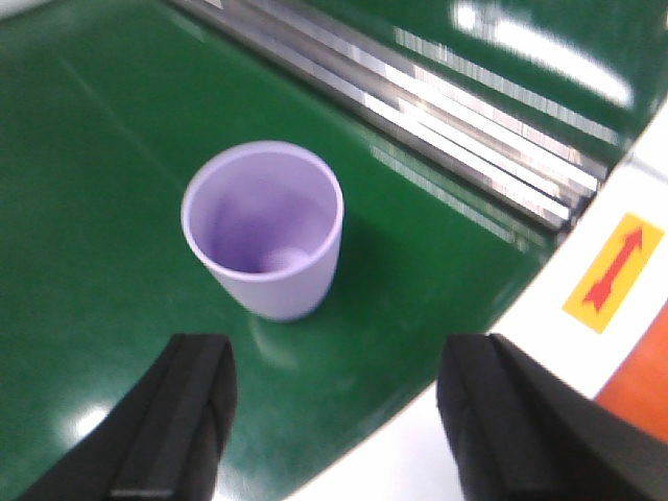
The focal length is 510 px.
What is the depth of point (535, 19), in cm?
43.2
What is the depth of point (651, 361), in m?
0.267
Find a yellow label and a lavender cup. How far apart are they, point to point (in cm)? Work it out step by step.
Yellow label: at (611, 273), depth ≈ 28.7 cm
Lavender cup: at (263, 231), depth ≈ 31.8 cm
Gap in the image plane ≈ 19.8 cm
Depth gap = 31.8 - 28.7 = 3.1 cm
Straight-line distance = √(gap in the image plane² + depth gap²) = √(19.8² + 3.1²) = 20.0 cm
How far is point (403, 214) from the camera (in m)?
0.354
